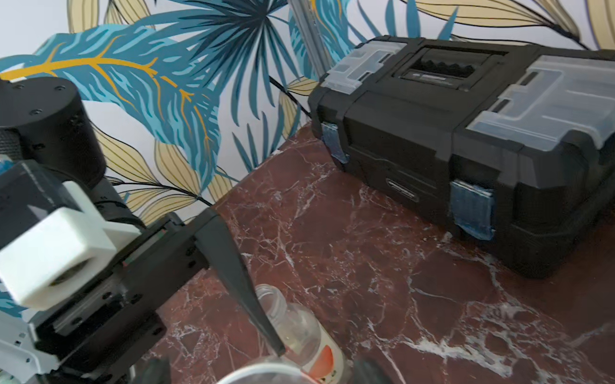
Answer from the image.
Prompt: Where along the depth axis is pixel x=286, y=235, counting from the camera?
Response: ~63.3 cm

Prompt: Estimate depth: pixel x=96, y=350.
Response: ~18.0 cm

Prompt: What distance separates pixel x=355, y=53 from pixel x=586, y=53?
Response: ~31.4 cm

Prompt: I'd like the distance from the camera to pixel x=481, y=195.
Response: ~37.6 cm

